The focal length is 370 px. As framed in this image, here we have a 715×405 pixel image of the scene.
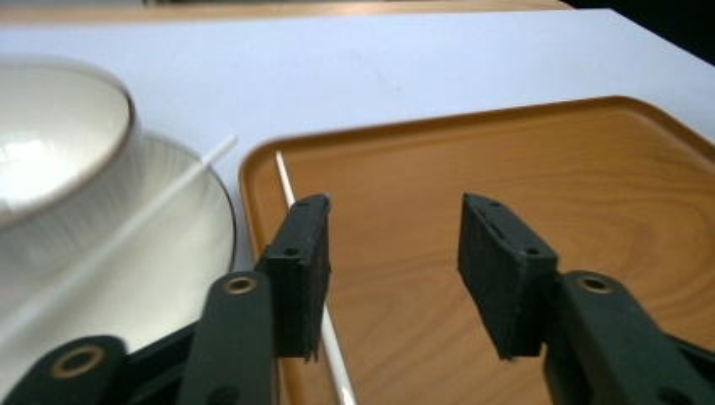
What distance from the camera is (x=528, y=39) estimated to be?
44.4 cm

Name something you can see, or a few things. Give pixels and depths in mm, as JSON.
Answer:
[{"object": "thin white chopstick", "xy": [334, 355], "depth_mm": 165}]

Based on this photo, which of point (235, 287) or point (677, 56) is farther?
point (677, 56)

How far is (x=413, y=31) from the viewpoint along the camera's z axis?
42.1 cm

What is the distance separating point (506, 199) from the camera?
24.8 centimetres

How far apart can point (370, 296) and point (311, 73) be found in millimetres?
224

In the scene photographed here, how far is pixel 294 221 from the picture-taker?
90mm

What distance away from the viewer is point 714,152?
30.1cm

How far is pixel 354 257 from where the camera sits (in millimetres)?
203

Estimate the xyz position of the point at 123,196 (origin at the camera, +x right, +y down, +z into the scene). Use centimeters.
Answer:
(-9.8, -0.2, 15.4)

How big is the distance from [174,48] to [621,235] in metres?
0.39

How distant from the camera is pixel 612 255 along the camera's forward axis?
0.736 ft

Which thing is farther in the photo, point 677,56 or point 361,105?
point 677,56

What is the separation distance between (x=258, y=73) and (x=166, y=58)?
8.4cm

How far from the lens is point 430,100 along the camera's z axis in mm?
324

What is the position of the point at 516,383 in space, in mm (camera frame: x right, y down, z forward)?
(74, 84, 167)

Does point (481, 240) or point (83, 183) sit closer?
point (481, 240)

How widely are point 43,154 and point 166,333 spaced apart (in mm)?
116
